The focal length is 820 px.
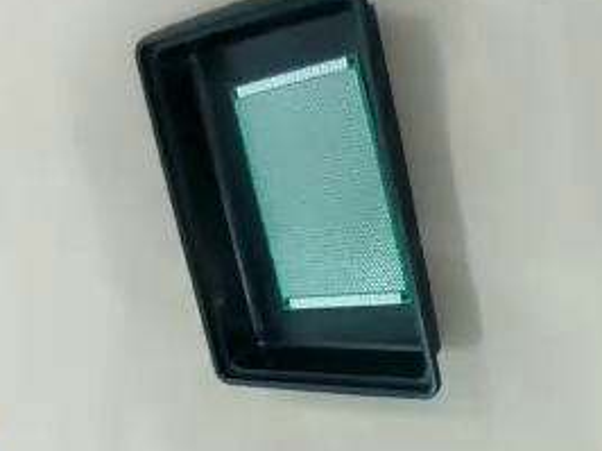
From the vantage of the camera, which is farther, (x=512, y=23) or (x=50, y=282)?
(x=50, y=282)

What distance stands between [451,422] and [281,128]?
16.9cm

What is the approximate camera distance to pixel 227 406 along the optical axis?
18.93 inches

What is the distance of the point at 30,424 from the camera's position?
0.632 m

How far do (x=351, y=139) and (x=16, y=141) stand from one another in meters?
0.272

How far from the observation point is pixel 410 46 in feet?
1.150

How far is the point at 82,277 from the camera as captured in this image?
53.2 centimetres

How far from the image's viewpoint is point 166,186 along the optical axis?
0.418m

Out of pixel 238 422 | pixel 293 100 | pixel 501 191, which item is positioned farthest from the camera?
pixel 238 422

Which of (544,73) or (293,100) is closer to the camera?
(544,73)

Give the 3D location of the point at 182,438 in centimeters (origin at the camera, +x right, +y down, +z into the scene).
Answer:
(-7.8, 13.9, 51.5)

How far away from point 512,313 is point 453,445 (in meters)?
0.082

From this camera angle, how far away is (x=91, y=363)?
55.2 cm

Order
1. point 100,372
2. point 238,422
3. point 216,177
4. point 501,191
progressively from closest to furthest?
1. point 501,191
2. point 216,177
3. point 238,422
4. point 100,372

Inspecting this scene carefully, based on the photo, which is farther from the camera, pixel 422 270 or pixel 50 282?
pixel 50 282

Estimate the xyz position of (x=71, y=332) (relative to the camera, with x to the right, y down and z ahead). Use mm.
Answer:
(-163, 74, 556)

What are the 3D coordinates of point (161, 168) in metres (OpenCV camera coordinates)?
(-0.080, -0.033, 0.460)

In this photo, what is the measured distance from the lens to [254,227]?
0.428 m

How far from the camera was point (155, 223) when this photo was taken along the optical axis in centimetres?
47.6

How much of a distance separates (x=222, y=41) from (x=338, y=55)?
2.62 inches

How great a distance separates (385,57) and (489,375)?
15.5 centimetres

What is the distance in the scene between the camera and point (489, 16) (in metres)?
0.326

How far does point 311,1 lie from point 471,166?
100mm
